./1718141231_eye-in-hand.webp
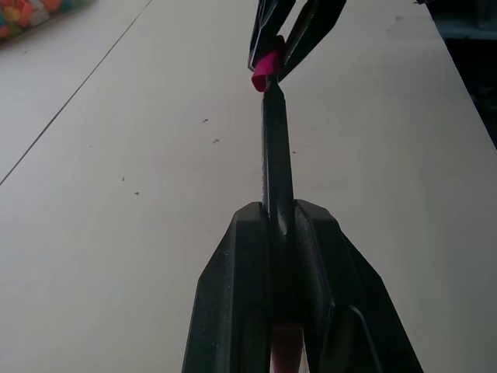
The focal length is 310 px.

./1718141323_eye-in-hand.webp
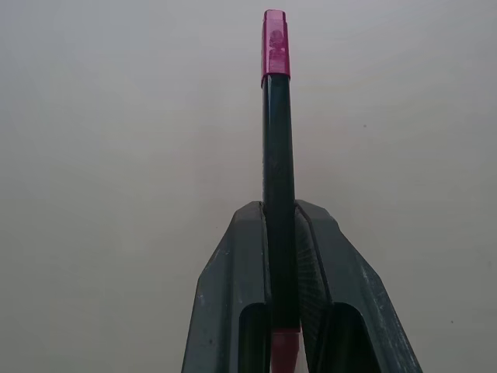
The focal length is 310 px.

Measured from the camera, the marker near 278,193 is 90 mm away.
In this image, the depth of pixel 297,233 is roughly 84 mm.
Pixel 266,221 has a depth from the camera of 88 mm.
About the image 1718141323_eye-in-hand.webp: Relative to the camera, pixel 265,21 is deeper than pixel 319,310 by 47 mm.
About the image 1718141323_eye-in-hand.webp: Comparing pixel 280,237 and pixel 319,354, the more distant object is pixel 280,237.
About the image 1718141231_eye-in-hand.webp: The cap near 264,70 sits 126 mm from the camera.
